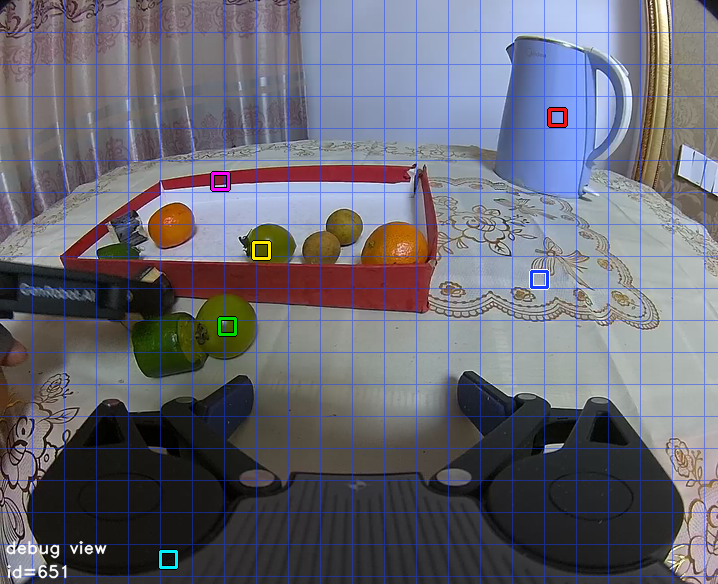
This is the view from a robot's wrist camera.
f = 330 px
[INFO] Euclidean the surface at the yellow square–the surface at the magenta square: 0.186 m
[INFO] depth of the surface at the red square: 0.338 m
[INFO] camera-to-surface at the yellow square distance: 0.222 m
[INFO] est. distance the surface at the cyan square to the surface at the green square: 0.134 m
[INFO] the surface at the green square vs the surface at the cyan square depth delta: 0.127 m
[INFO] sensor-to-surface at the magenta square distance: 0.348 m
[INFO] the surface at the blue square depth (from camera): 0.229 m
